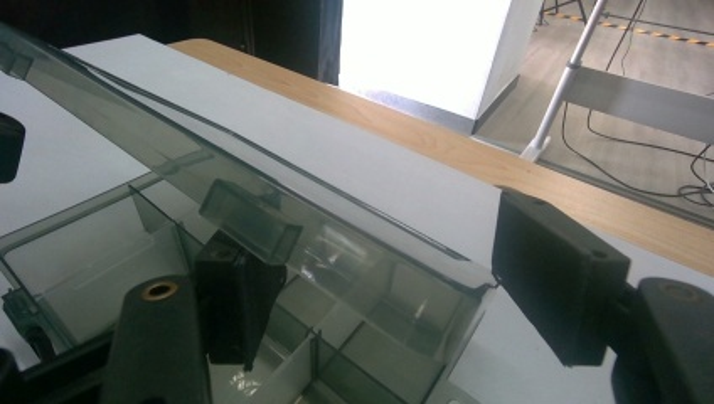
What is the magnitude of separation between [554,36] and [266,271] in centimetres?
394.4

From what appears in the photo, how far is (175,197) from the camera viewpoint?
0.769ft

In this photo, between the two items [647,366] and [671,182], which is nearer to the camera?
[647,366]

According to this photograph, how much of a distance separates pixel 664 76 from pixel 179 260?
137.23 inches

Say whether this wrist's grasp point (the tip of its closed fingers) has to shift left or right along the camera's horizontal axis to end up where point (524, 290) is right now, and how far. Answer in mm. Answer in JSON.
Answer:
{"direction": "right", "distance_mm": 31}

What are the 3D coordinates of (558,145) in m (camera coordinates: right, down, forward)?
(0.962, -0.265, 1.735)

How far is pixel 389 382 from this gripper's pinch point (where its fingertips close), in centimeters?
10.2

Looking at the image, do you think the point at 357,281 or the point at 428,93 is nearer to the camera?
the point at 357,281

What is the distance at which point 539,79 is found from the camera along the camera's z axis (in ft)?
7.841

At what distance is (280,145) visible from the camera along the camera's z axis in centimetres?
33.1

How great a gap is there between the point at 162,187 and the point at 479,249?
0.688ft

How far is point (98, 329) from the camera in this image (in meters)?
0.179

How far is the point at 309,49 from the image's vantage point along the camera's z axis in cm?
140.6

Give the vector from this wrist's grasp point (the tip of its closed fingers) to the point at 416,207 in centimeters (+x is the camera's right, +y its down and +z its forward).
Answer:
(3.7, -0.2, 16.7)

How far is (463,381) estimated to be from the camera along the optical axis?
0.591 ft

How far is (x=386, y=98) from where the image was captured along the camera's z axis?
1889mm

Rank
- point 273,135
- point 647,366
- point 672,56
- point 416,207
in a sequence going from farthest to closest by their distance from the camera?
point 672,56 → point 273,135 → point 416,207 → point 647,366

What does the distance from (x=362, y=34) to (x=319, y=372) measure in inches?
71.88

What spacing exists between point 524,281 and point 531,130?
1966mm

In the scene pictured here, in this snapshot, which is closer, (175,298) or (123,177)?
(175,298)

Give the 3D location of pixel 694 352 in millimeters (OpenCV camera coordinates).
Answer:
(48, 21, 51)

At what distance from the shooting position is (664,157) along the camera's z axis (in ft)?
5.748

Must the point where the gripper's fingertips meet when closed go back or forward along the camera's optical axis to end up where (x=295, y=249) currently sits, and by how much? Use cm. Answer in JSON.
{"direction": "back", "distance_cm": 4.2}

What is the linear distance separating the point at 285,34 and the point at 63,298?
142.7cm

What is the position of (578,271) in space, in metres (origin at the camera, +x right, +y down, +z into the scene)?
(0.042, 0.013, 0.069)

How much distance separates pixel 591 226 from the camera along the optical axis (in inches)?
12.19

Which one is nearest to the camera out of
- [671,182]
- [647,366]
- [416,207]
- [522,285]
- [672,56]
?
[647,366]
